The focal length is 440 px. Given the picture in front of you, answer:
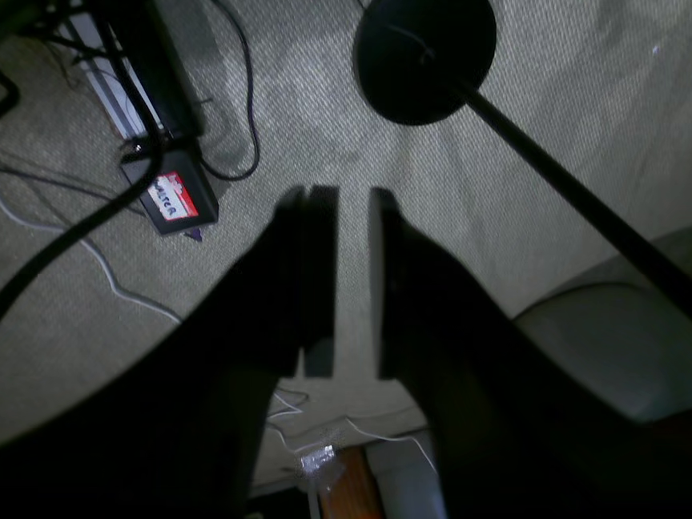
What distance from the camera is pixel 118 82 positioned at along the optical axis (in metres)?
0.563

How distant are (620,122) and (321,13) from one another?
0.590 meters

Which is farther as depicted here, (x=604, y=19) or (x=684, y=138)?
(x=684, y=138)

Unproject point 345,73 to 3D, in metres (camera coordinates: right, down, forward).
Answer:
(-0.001, -0.280, 0.658)

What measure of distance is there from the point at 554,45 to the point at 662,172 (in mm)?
434

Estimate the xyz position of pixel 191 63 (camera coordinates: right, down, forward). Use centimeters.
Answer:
(-21.4, -27.2, 60.6)

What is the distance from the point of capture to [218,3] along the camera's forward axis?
0.568m

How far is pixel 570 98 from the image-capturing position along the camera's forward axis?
75.6 centimetres

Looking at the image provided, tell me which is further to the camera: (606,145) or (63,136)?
(606,145)

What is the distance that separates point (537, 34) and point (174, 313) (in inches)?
32.01

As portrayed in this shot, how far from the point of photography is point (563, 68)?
0.717 m

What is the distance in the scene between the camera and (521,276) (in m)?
1.032

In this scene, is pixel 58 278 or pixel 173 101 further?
pixel 58 278

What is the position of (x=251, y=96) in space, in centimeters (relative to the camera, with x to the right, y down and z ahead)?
(-14.1, -24.3, 65.3)

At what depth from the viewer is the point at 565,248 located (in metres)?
1.010

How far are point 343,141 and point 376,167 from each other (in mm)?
79

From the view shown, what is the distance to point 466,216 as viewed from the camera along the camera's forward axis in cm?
88.0

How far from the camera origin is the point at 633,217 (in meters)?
0.983

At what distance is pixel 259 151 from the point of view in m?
0.706

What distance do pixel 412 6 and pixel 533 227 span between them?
53.7cm

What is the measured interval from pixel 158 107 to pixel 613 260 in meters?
1.060
